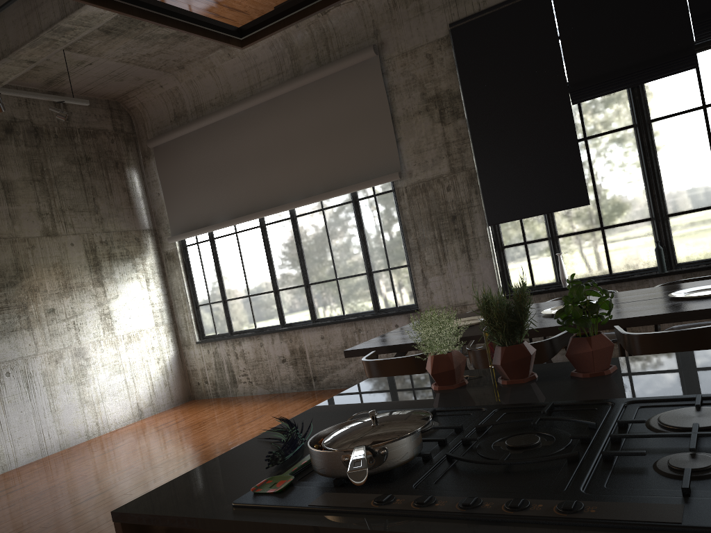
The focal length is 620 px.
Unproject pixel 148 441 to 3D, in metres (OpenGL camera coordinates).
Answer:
(-2.74, -2.05, -8.15)

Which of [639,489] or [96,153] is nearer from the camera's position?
[639,489]

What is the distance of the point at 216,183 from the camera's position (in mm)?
9777

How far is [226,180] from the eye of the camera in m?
9.66

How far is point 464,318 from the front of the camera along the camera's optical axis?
594 cm

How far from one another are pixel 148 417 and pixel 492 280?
5.92 meters

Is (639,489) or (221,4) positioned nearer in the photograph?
(639,489)

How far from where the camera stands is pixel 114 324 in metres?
9.67

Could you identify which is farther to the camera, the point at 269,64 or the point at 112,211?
the point at 112,211

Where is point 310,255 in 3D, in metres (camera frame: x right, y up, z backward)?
(-0.68, 0.46, -9.19)

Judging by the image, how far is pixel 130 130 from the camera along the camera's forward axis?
10.5 m

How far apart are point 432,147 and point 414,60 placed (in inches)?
44.5

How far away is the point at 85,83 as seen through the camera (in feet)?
30.7

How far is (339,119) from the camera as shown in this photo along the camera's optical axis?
27.7ft

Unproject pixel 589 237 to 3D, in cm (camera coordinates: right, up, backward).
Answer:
(270, 56, -712)

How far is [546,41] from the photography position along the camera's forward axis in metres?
7.00

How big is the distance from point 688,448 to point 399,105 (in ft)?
24.1

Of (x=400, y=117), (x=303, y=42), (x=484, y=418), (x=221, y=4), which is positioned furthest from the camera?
(x=303, y=42)

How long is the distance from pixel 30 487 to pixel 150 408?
3.09 meters

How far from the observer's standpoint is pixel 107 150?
10059 mm

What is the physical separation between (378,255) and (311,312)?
1460 mm

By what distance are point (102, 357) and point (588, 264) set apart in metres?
7.08

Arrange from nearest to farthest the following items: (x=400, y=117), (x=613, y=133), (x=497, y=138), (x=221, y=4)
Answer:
(x=221, y=4) → (x=613, y=133) → (x=497, y=138) → (x=400, y=117)
